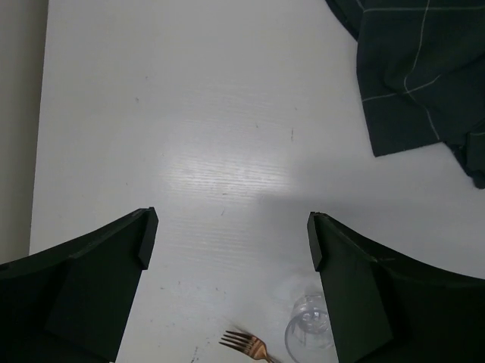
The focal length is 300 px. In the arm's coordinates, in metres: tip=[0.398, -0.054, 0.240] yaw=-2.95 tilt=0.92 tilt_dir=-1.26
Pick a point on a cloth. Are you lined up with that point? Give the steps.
Cloth: at (421, 48)
Where the gripper would land, going straight down: (266, 203)
Error right in the picture ~ 0.171 m
Error up in the picture ~ 0.172 m
Picture right, in the arm's axes = (cos(yaw), sin(yaw)) = (cos(-2.95), sin(-2.95)) = (-0.982, -0.190)
Picture up, in the arm's axes = (-sin(yaw), cos(yaw)) = (0.190, -0.982)
Move = error right * picture right + error up * picture up = 0.171 * (-0.982, -0.190) + 0.172 * (0.190, -0.982) = (-0.135, -0.201) m
Target = tip + move = (0.398, -0.054) + (-0.135, -0.201) = (0.263, -0.255) m
Length of the move = sqrt((-0.135)**2 + (-0.201)**2) = 0.242 m
Lined up (within 0.02 m)? 0.242 >= 0.02, so no
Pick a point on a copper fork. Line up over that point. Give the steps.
Copper fork: at (248, 344)
Where the gripper would land, going straight down: (266, 203)
Error right in the picture ~ -0.023 m
Error up in the picture ~ -0.182 m
Picture right, in the arm's axes = (cos(yaw), sin(yaw)) = (cos(-2.95), sin(-2.95)) = (-0.982, -0.190)
Picture up, in the arm's axes = (-sin(yaw), cos(yaw)) = (0.190, -0.982)
Move = error right * picture right + error up * picture up = -0.023 * (-0.982, -0.190) + (-0.182) * (0.190, -0.982) = (-0.012, 0.183) m
Target = tip + move = (0.398, -0.054) + (-0.012, 0.183) = (0.386, 0.129) m
Length of the move = sqrt((-0.012)**2 + 0.183**2) = 0.183 m
Lined up to begin with (within 0.02 m)? 0.183 >= 0.02, so no
